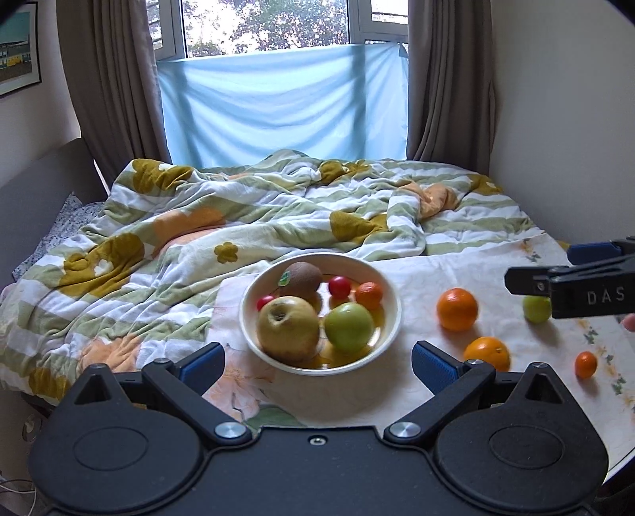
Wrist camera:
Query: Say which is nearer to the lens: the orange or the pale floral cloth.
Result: orange
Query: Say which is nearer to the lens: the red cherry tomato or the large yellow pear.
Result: large yellow pear
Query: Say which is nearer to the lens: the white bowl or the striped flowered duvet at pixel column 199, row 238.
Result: white bowl
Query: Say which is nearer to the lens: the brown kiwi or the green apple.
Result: green apple
